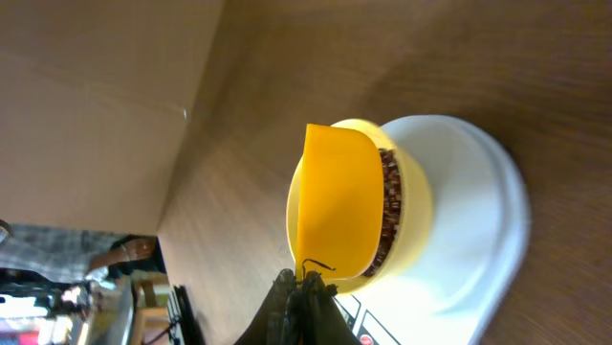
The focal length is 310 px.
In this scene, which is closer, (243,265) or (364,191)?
(364,191)

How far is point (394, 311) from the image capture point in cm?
22.9

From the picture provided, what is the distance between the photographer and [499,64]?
22.5 centimetres

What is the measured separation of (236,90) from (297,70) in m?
0.229

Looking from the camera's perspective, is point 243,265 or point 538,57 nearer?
point 538,57

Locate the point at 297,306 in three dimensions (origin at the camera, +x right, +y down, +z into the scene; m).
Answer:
(-0.001, 0.033, 0.076)

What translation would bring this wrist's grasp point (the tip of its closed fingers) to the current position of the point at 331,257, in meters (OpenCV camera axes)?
(0.009, -0.007, 0.008)

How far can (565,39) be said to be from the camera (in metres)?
0.196

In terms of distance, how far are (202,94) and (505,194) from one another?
2.634 ft

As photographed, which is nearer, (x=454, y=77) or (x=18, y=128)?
(x=454, y=77)

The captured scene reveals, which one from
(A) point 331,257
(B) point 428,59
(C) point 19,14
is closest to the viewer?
(A) point 331,257

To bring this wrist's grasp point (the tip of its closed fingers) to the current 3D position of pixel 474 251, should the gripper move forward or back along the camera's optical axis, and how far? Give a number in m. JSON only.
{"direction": "forward", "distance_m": 0.087}

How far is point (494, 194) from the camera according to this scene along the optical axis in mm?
179

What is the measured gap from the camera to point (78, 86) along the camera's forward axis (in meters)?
0.749

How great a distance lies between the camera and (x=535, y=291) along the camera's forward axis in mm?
183

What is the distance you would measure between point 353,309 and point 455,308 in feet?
0.308

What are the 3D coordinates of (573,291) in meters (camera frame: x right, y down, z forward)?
(0.149, 0.066, 0.170)

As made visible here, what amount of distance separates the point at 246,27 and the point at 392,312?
63.3 cm

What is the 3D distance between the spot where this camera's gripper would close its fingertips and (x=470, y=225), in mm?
134

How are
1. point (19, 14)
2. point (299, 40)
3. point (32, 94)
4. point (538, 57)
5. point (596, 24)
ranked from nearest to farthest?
1. point (596, 24)
2. point (538, 57)
3. point (299, 40)
4. point (19, 14)
5. point (32, 94)

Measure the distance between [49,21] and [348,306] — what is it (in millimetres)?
860

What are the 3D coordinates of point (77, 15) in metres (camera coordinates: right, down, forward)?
(-0.516, -0.357, 0.703)

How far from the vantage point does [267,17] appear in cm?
58.7

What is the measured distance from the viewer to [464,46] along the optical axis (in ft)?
0.825

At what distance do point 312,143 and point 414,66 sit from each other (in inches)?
8.59

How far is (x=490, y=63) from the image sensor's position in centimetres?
23.1

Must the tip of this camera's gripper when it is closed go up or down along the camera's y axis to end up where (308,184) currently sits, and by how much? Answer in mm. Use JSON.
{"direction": "up", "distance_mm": 31}
